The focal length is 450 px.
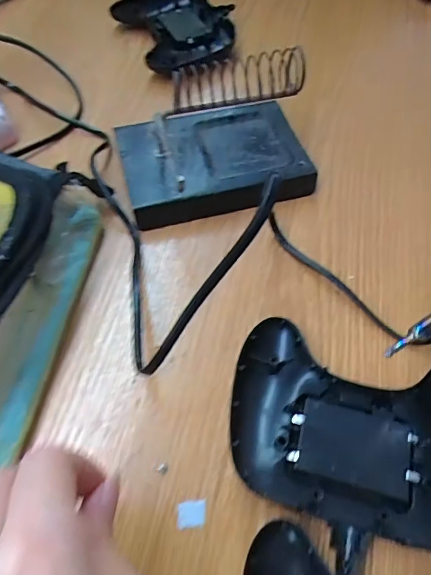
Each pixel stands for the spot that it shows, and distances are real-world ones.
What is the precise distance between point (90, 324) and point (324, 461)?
0.480 ft

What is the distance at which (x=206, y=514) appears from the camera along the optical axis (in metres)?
0.21

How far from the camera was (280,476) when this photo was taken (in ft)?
0.69

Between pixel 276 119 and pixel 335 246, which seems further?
pixel 276 119

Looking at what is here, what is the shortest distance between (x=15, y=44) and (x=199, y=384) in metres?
0.34

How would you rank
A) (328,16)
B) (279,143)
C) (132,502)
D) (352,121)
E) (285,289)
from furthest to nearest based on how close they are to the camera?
(328,16) > (352,121) > (279,143) > (285,289) > (132,502)

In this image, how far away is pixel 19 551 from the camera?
105mm

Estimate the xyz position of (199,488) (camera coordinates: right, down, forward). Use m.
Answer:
(-0.008, 0.096, 0.216)

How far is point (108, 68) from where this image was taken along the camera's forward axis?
0.41 meters

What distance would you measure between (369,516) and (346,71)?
19.94 inches

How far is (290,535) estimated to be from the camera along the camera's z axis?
192 millimetres

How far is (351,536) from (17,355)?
0.597ft

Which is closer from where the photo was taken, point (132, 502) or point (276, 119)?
point (132, 502)

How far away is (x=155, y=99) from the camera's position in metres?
0.37

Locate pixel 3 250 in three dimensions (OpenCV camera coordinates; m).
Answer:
(-0.103, -0.018, 0.214)

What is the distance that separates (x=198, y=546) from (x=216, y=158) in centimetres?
23.3

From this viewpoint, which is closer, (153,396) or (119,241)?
(153,396)

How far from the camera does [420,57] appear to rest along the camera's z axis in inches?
20.03

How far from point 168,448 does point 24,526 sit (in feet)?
0.39

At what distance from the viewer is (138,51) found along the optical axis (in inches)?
15.65

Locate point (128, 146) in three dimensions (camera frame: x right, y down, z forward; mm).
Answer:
(-61, -99, 311)

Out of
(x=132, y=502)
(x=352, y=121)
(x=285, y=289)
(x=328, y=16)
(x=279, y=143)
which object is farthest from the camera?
(x=328, y=16)

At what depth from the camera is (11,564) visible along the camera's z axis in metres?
0.10
